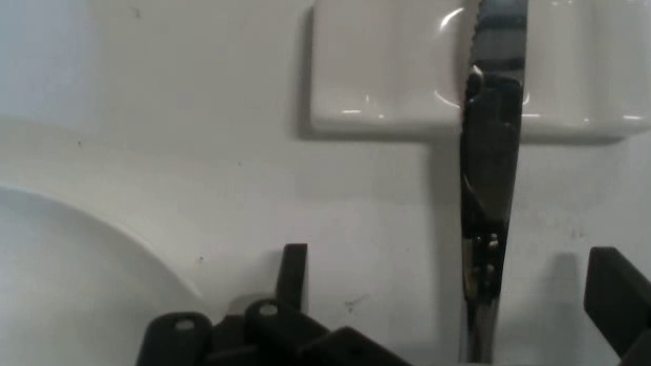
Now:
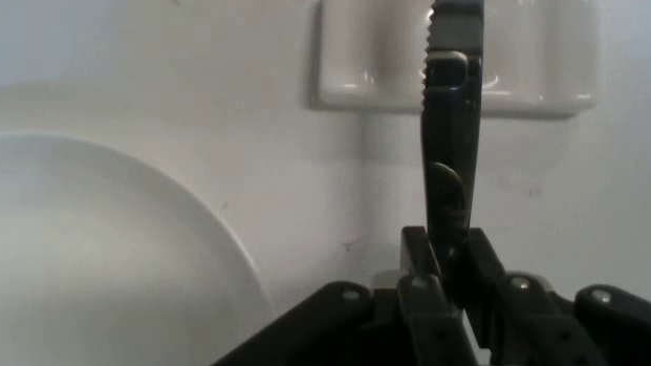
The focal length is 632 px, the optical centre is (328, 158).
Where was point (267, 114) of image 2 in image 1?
[251, 147]
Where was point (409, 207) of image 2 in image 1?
[425, 255]
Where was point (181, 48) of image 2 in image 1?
[146, 70]
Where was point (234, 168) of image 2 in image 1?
[212, 213]
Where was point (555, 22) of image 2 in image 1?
[598, 27]
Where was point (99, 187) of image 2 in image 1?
[45, 242]
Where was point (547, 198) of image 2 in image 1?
[594, 241]
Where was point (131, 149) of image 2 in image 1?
[86, 193]
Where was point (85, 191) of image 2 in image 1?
[29, 247]
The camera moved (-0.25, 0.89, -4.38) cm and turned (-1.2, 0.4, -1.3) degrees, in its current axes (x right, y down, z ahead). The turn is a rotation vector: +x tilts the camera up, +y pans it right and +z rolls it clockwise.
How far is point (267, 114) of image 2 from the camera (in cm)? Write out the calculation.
Same point in image 1: (251, 147)
Lens distortion: small
Corrected for the turn = (251, 147) rotated by (1.2, -0.4, 1.3) degrees = (247, 132)
Shift in x = 247 - 267 = -20 px
Pixels from centre = 247 - 328 = -81 px
Depth = (focal length * move right - pixels from centre * move ahead) / shift = (632 * (-0.25) - (-81) * (-4.38)) / (-20) = (-158 - 354.78) / (-20) = -512.78 / (-20) = 25.6 cm
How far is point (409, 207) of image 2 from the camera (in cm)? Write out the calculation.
Same point in image 1: (425, 255)
Lens distortion: small
Corrected for the turn = (425, 255) rotated by (1.2, -0.4, 1.3) degrees = (418, 244)
Shift in y = 244 - 207 = 37 px
Pixels from centre = 244 - 158 = 86 px
Depth = (focal length * move down - pixels from centre * move ahead) / shift = (632 * 0.89 - 86 * (-4.38)) / 37 = (562.48 - (-376.68)) / 37 = 939.16 / 37 = 25.4 cm
